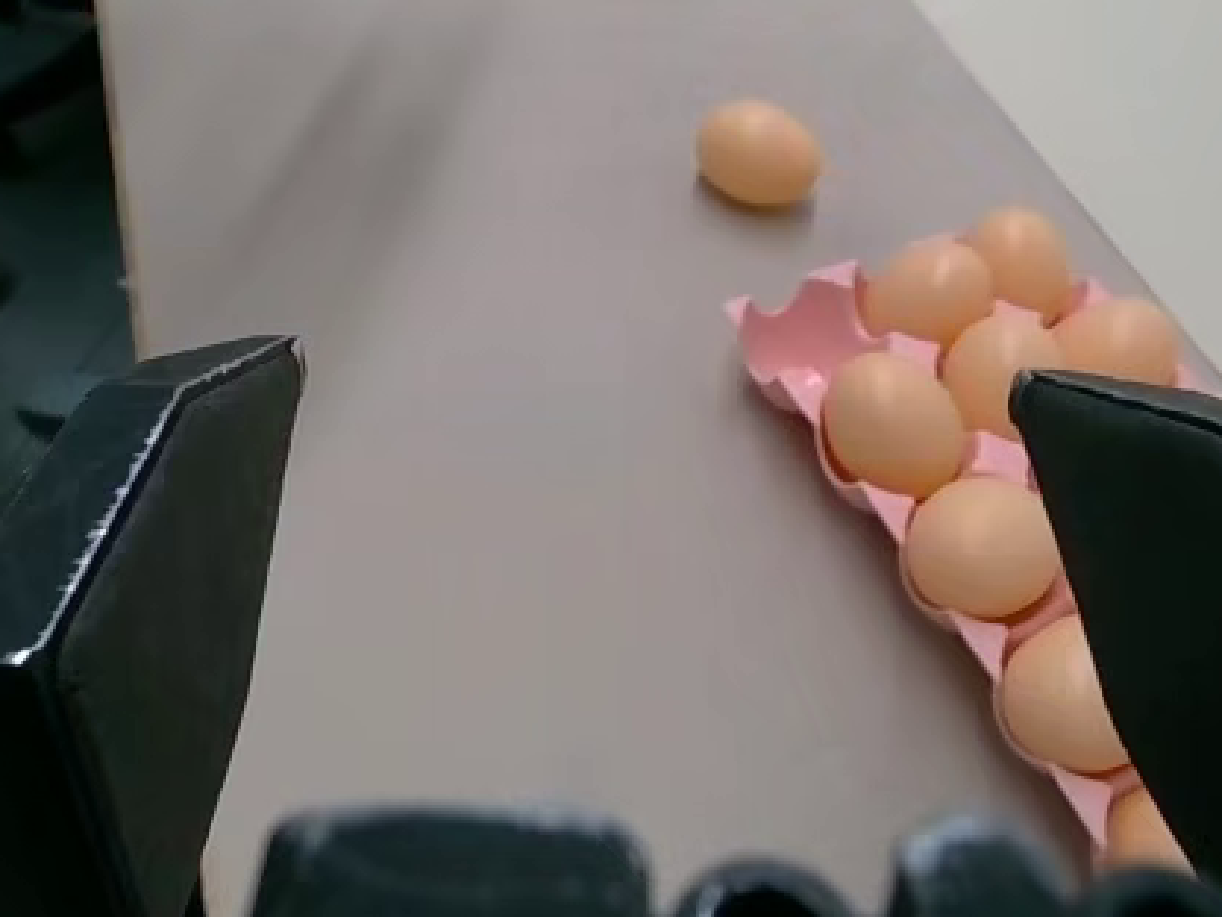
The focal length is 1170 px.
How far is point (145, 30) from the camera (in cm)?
47.9
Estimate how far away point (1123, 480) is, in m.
0.086
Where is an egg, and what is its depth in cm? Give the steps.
Pixel: (894, 427)
Opposite edges: (827, 398), (965, 449)
Size in pixels = sqrt((965 - 827)^2 + (449 - 398)^2) = 147 px
True size: about 4.4 cm
Distance from the camera = focal length * true size / size in pixels = 1170 * 4.4 / 147 = 35.0 cm
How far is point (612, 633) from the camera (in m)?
0.335
